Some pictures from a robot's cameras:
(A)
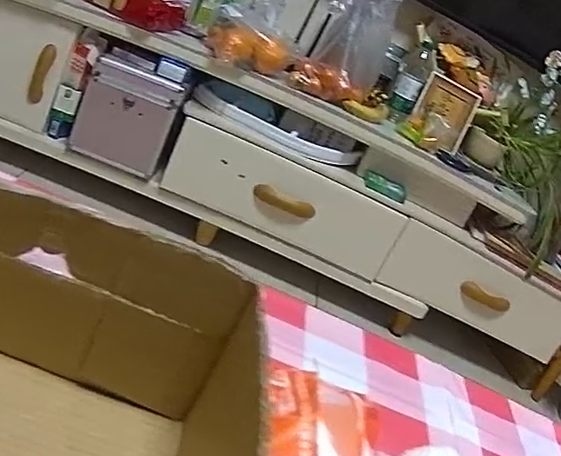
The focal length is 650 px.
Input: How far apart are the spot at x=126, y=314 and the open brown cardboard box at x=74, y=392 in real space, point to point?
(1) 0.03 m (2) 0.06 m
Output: (2)
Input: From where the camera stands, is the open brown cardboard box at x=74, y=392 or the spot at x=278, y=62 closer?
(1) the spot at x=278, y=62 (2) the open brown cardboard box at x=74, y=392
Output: (2)
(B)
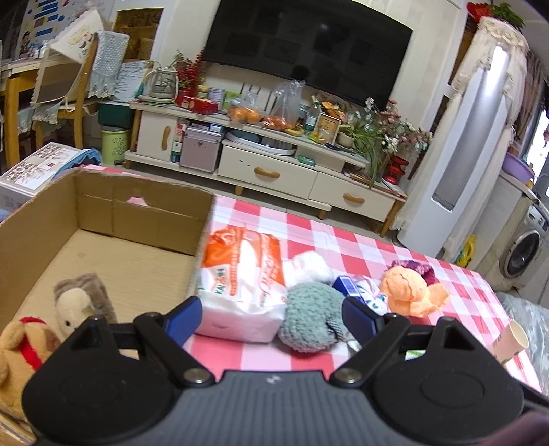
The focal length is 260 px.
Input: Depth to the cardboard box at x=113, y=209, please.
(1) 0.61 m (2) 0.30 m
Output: (2)
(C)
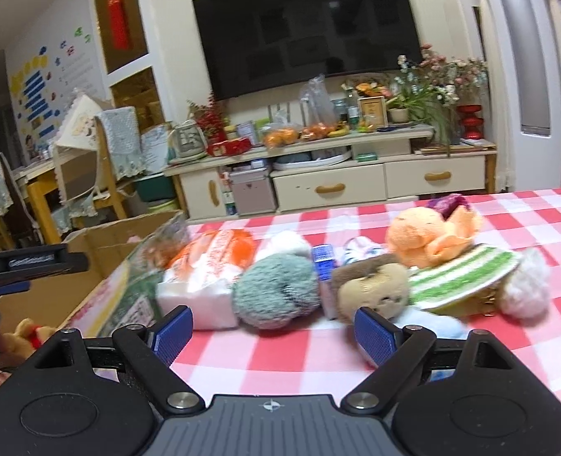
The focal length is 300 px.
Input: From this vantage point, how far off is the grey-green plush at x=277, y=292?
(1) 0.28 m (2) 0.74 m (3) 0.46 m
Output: (1)
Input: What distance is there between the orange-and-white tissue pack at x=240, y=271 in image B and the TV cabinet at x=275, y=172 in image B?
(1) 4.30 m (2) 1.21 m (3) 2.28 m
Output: (2)
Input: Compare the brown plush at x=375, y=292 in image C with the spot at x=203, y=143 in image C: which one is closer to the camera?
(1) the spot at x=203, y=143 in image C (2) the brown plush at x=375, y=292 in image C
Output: (2)
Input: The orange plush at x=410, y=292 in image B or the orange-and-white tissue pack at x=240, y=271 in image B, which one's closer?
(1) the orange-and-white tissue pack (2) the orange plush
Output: (1)
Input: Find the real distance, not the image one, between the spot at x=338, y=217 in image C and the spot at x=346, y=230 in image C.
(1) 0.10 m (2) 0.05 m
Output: (2)
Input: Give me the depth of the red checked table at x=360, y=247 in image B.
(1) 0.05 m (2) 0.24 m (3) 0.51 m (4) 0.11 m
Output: (3)
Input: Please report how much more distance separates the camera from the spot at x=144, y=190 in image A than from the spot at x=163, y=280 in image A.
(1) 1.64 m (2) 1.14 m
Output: (2)
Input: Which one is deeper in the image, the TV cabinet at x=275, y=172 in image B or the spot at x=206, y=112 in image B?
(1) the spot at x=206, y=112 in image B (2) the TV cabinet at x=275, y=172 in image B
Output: (2)
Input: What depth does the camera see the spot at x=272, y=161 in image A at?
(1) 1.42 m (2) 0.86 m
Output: (1)
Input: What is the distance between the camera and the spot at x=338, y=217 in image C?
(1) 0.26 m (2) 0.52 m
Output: (2)
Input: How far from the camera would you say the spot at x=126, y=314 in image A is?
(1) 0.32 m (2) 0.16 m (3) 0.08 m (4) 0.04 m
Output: (1)
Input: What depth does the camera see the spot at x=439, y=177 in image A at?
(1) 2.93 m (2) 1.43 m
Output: (2)
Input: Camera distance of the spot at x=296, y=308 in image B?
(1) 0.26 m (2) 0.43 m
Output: (1)
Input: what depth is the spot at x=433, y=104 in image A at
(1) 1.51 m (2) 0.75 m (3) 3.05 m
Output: (1)
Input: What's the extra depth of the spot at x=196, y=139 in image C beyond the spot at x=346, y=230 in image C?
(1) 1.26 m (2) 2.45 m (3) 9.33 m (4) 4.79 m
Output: (1)
